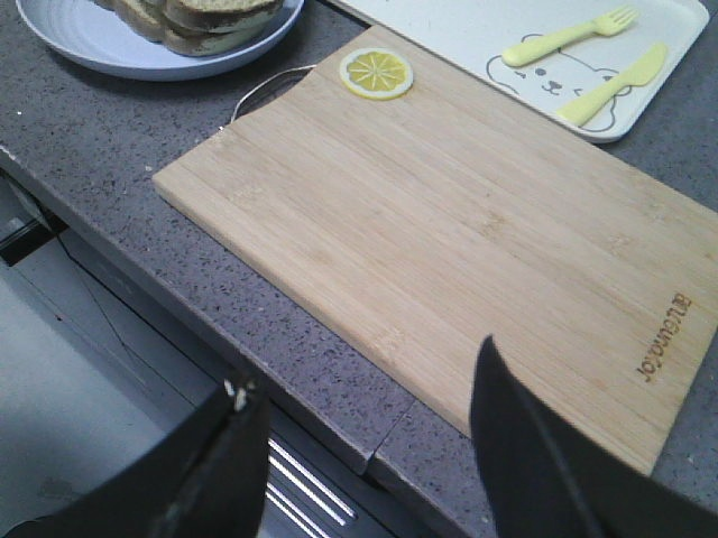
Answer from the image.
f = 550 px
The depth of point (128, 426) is 111 centimetres.
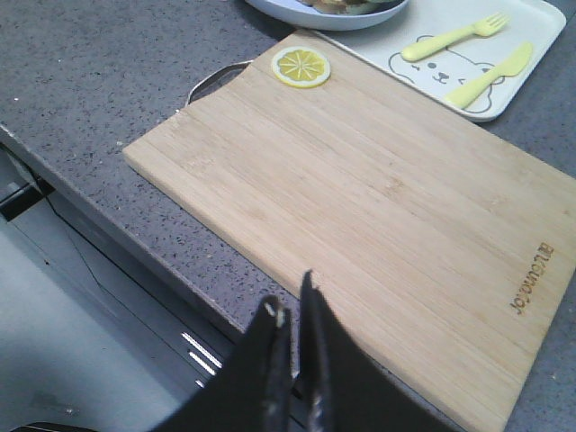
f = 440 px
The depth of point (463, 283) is 32 centimetres.
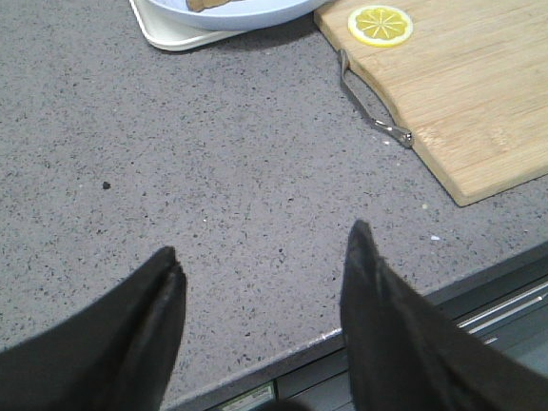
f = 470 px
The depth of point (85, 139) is 38 centimetres.
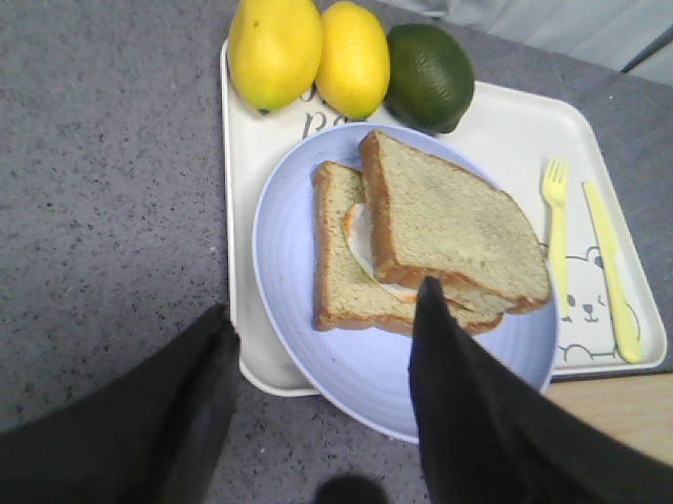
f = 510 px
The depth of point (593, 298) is 44 centimetres.
